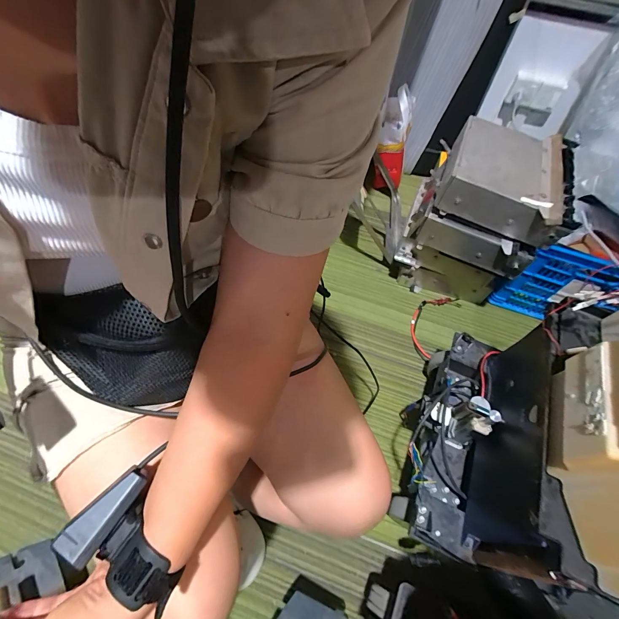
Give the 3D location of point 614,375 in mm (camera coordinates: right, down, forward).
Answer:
(337, 74, 356)

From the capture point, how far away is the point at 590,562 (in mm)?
357

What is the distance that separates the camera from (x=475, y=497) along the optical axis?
0.556 meters

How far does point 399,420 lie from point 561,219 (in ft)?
1.834

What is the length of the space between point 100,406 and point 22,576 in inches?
19.52

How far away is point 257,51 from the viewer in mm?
119

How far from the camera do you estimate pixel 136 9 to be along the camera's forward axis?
11.6cm

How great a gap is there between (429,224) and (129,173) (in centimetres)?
76.4

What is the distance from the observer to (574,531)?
0.375m

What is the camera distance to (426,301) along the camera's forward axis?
1.012m

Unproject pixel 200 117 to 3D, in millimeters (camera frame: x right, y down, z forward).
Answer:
(-43, -75, 126)

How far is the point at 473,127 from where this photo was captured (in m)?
0.774

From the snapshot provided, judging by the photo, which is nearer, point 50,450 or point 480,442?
point 50,450

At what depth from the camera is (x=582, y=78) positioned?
117.9 centimetres

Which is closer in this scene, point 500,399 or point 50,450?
point 50,450

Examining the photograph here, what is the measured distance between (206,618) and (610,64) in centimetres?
176.4

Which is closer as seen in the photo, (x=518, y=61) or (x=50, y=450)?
(x=50, y=450)

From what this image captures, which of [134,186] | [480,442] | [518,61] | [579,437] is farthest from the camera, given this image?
[518,61]

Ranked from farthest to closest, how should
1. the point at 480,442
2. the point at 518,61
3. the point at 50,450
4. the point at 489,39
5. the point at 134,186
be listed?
the point at 518,61 → the point at 489,39 → the point at 480,442 → the point at 50,450 → the point at 134,186

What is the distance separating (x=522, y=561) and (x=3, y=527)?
2.926 ft

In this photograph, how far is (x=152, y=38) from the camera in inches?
4.71

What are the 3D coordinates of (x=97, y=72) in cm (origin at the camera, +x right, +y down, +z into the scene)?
(-8.4, -9.4, 12.7)

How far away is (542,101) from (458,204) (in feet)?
3.144
